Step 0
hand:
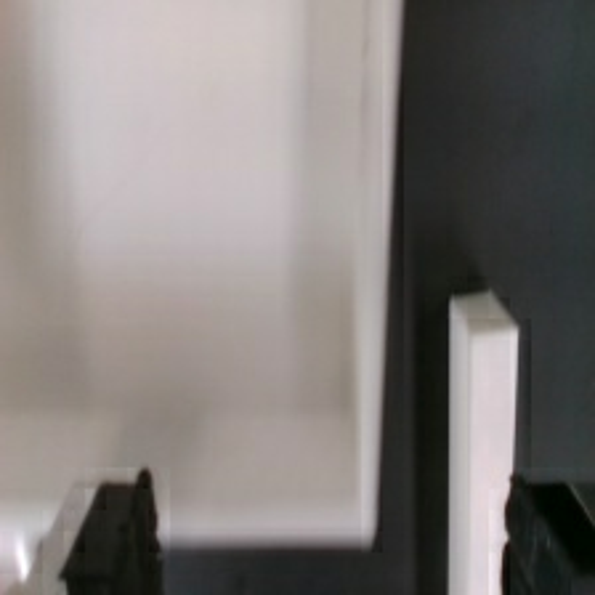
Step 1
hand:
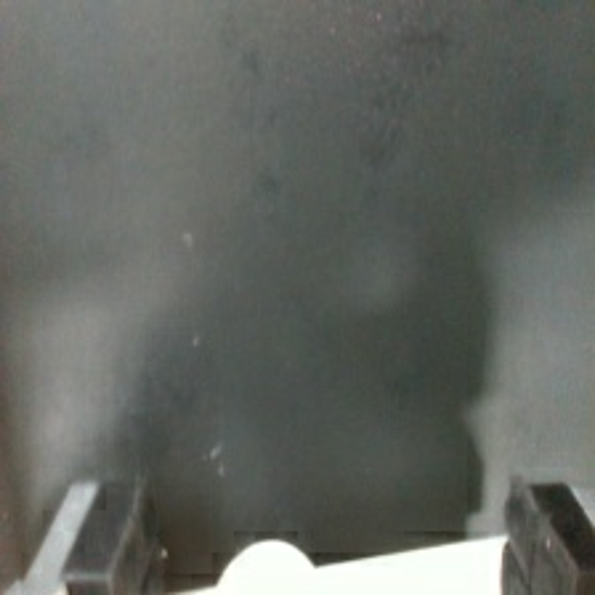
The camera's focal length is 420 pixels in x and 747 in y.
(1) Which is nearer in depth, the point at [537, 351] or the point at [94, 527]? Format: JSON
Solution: {"estimate": "point at [94, 527]"}
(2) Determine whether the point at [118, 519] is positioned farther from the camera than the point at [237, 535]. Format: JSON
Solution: {"estimate": false}
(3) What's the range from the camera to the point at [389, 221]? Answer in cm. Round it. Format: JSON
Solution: {"estimate_cm": 9}
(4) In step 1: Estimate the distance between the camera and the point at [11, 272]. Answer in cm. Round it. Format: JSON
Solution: {"estimate_cm": 8}
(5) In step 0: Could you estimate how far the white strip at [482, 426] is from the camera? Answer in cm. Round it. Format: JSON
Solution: {"estimate_cm": 20}
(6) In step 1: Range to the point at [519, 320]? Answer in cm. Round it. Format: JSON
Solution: {"estimate_cm": 10}
